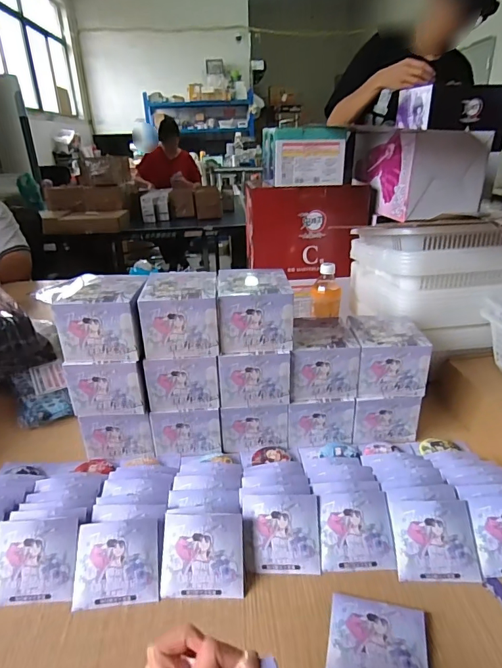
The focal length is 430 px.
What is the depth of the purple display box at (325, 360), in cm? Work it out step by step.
Opposite edges: (325, 319), (325, 400)
Physical size ≈ 13.4 cm
Size in pixels = 400 - 319 = 81 px
Depth = focal length * physical size / size in pixels = 430 * 13.4 / 81 = 71.1 cm
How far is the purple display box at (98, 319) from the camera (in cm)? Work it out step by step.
Opposite edges: (53, 318), (139, 318)
Physical size ≈ 12.7 cm
Size in pixels = 139 - 53 = 86 px
Depth = focal length * physical size / size in pixels = 430 * 12.7 / 86 = 63.5 cm
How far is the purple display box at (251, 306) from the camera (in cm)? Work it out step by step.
Opposite edges: (255, 269), (255, 353)
Physical size ≈ 12.8 cm
Size in pixels = 353 - 269 = 84 px
Depth = focal length * physical size / size in pixels = 430 * 12.8 / 84 = 65.5 cm
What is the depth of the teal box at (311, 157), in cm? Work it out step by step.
Opposite edges: (262, 156), (345, 156)
Physical size ≈ 19.3 cm
Size in pixels = 345 - 262 = 83 px
Depth = focal length * physical size / size in pixels = 430 * 19.3 / 83 = 100.0 cm
